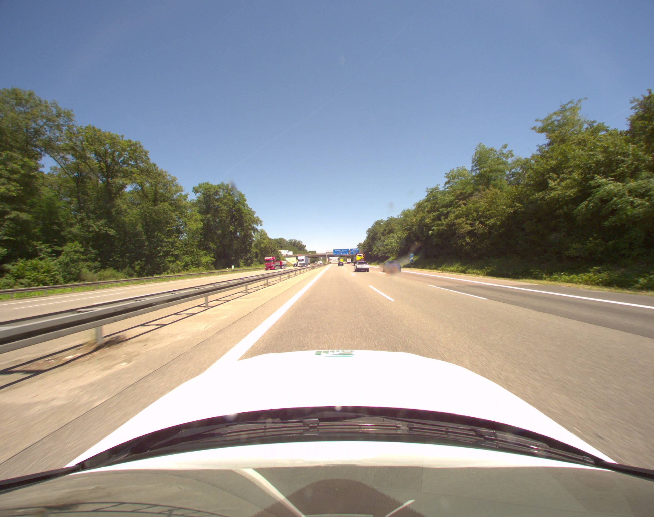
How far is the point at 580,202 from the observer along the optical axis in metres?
17.3

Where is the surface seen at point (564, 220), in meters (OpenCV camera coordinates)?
(17.68, -2.78, 18.62)

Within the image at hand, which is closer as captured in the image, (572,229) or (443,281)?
(443,281)

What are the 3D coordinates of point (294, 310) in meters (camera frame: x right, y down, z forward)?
(-1.20, 1.69, 7.90)

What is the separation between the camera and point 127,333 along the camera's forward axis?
5778mm

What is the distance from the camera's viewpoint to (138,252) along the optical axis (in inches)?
1865

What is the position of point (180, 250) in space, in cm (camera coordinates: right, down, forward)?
(-3785, -157, 6117)

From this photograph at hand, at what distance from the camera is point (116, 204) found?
5107 centimetres

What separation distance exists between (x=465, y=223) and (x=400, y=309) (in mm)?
25236

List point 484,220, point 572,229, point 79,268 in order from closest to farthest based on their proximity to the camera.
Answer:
point 572,229 < point 484,220 < point 79,268

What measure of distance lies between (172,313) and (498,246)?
29.8 m

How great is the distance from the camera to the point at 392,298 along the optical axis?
33.1 feet

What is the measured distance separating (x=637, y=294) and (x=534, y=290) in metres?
3.54

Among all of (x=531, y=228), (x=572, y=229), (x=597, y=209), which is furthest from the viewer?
(x=531, y=228)

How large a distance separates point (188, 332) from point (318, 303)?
14.5ft

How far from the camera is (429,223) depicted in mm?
42957

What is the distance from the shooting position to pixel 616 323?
583 centimetres

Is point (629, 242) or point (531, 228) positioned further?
point (531, 228)

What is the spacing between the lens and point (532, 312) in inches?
277

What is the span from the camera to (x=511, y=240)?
24.5m

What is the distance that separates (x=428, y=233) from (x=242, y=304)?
136 ft

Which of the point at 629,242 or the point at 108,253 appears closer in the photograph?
the point at 629,242

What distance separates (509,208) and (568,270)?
28.8 ft
